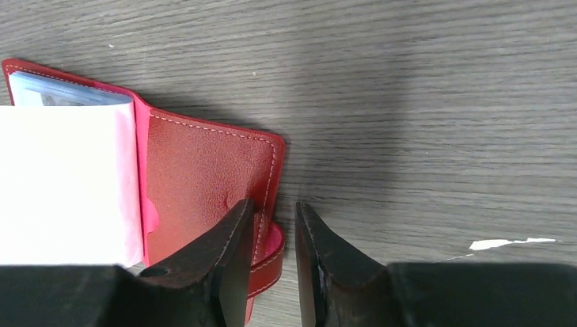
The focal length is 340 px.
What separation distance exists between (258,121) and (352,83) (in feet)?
0.14

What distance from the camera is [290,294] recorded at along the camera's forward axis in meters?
0.17

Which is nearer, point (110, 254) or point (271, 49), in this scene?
point (271, 49)

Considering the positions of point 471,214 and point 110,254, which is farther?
point 110,254

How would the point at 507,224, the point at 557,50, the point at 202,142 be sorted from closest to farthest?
the point at 557,50
the point at 507,224
the point at 202,142

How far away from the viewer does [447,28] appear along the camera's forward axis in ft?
0.35

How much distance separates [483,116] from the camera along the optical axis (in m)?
0.11

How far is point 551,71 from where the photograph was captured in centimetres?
10.3

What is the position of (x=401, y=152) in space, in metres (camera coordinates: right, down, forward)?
(0.041, -0.004, 0.127)

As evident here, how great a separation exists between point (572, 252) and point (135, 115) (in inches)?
7.09

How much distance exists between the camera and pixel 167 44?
0.462 ft

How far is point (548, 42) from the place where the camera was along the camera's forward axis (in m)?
0.10

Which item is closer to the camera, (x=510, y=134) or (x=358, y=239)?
(x=510, y=134)

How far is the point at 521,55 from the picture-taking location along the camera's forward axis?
0.10 metres

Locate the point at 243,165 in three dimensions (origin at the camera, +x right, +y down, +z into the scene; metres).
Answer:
(-0.019, 0.001, 0.144)

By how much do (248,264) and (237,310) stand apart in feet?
0.11

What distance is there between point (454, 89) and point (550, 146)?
35mm

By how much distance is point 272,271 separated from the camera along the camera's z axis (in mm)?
150

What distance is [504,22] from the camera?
102 mm

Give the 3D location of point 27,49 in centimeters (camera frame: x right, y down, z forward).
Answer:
(-13.2, -5.7, 16.8)

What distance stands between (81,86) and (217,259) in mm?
123

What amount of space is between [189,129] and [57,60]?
82mm

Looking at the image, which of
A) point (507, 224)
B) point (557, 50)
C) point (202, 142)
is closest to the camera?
point (557, 50)
